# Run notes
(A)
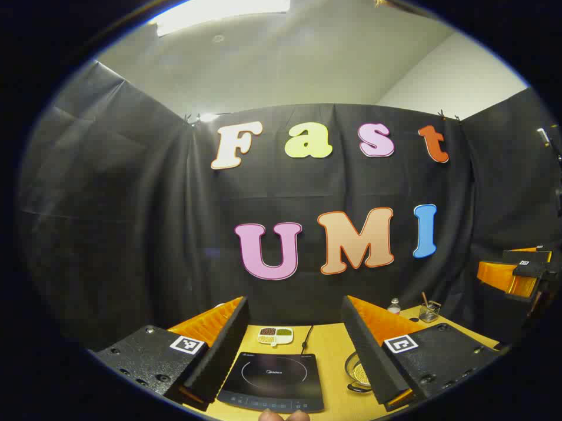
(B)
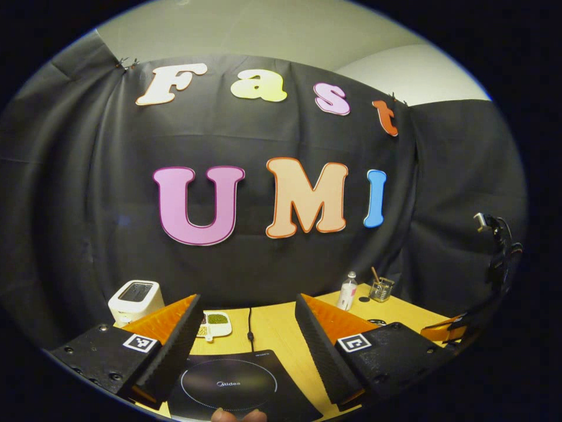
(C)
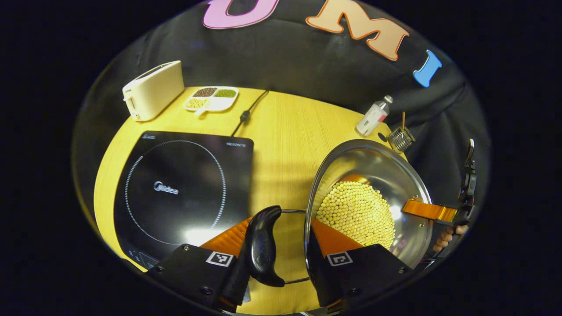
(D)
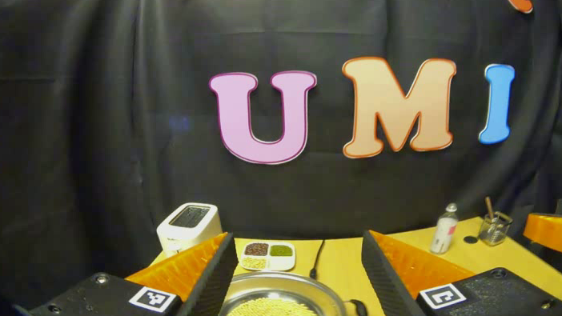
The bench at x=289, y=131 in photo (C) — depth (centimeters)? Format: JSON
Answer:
{"answer_cm": 35.2}
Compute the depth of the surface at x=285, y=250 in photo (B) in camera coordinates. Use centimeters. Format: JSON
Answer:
{"answer_cm": 67.0}
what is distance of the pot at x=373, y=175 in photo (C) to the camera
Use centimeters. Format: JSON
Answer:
{"answer_cm": 20.8}
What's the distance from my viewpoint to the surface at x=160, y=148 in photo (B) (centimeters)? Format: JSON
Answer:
{"answer_cm": 50.6}
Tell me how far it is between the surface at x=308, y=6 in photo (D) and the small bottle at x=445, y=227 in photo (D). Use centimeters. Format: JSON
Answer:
{"answer_cm": 79.7}
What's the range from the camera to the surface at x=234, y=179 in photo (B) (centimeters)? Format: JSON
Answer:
{"answer_cm": 58.2}
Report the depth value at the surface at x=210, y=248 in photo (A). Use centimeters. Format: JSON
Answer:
{"answer_cm": 84.7}
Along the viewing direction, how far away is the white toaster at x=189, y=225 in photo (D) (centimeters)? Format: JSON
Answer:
{"answer_cm": 63.3}
